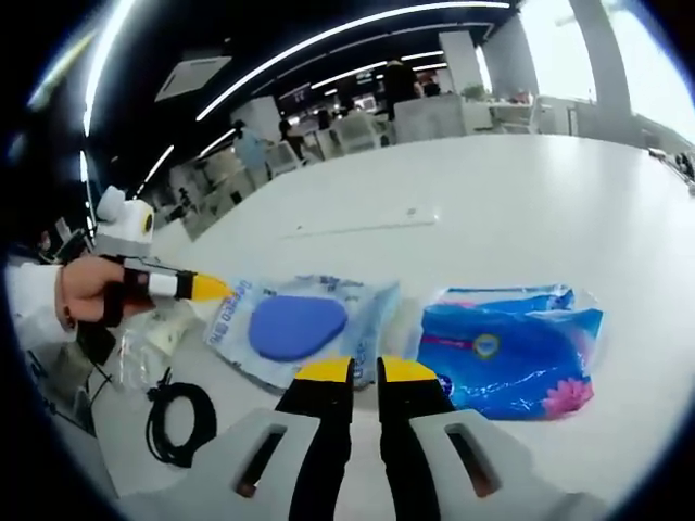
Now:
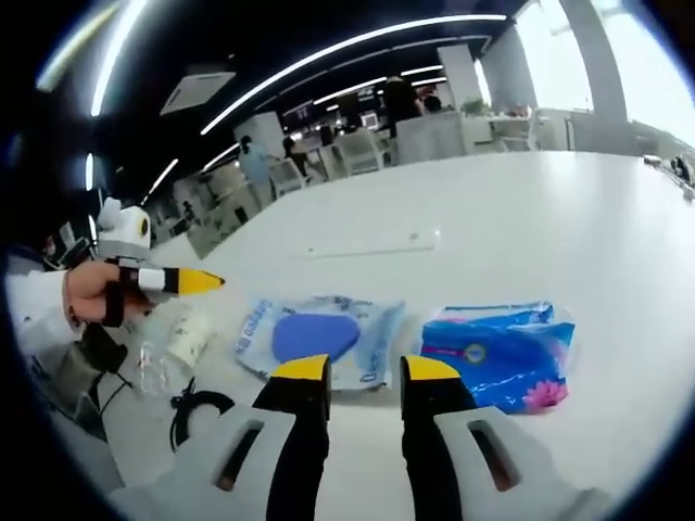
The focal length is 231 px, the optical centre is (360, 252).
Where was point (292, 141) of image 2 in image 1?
[289, 124]
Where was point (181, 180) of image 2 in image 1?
[177, 167]
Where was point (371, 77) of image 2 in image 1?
[371, 61]
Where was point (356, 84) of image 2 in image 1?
[356, 68]
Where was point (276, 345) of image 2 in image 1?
[253, 332]
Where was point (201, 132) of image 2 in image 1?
[196, 119]
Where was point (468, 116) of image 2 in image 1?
[468, 101]
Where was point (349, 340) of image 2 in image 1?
[335, 327]
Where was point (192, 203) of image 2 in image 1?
[188, 189]
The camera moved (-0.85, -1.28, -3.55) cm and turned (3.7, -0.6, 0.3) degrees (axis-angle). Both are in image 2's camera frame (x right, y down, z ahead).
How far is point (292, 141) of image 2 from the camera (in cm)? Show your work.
Match in image 1: (289, 124)
Lens distortion: too large to triangulate
Depth ≈ 275.1 cm
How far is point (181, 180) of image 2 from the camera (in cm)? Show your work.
Match in image 1: (177, 167)
Lens distortion: too large to triangulate
Depth ≈ 375.4 cm
